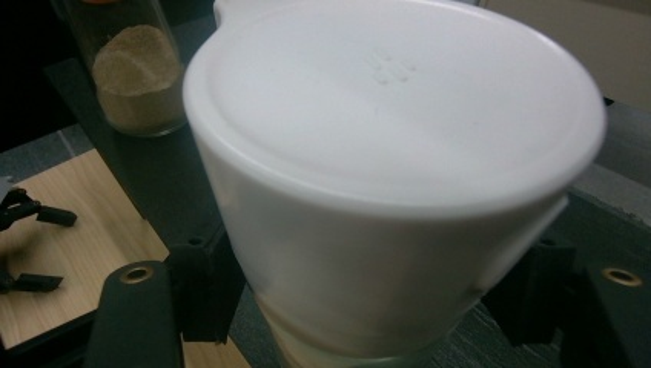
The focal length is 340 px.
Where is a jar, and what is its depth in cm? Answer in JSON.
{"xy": [118, 26], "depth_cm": 18.2}
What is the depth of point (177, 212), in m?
0.186
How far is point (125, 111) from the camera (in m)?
0.212
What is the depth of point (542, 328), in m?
0.075
